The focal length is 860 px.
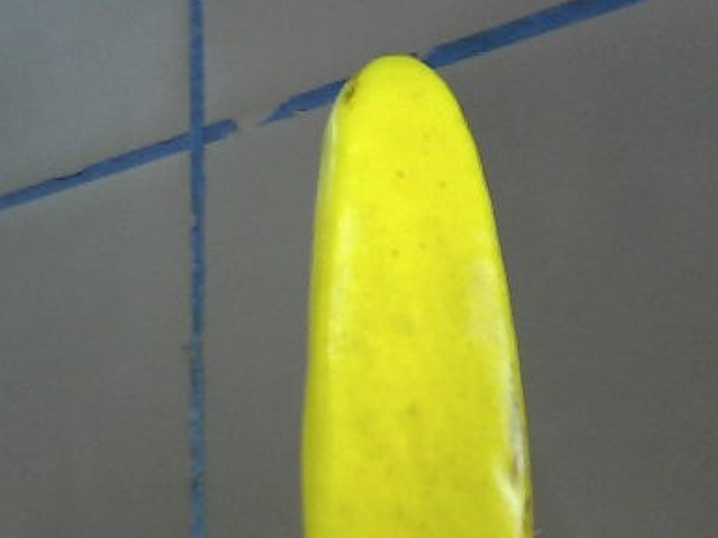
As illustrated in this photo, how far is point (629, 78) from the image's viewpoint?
0.33 meters

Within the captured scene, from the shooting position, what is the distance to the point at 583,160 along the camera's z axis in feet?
1.09

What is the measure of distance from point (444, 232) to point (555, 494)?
0.21 m

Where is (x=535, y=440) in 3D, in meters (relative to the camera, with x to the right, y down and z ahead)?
(0.065, 0.064, 0.323)

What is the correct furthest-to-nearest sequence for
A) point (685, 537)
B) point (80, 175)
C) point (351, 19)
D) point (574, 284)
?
1. point (80, 175)
2. point (351, 19)
3. point (574, 284)
4. point (685, 537)

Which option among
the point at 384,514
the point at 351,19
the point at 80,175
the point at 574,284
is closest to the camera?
the point at 384,514

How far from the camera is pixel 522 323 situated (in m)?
0.33

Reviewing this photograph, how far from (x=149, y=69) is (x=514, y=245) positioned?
24.8 cm

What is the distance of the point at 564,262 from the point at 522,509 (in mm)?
224

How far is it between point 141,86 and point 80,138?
53mm

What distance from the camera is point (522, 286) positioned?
0.34 m

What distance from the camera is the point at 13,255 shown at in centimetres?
51.3

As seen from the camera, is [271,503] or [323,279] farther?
[271,503]

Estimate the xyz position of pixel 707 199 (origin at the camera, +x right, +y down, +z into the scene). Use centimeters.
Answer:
(12.2, -2.5, 30.5)

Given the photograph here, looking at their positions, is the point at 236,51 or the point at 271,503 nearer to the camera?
the point at 271,503

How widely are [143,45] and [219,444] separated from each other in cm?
23.2

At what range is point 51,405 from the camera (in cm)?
47.0

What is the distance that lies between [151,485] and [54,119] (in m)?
0.23

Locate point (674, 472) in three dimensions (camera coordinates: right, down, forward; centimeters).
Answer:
(10.6, 6.9, 29.5)

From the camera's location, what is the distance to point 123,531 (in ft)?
1.39

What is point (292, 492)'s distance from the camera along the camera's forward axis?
0.38 m

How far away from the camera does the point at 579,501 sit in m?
0.31

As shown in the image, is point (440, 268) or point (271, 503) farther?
point (271, 503)
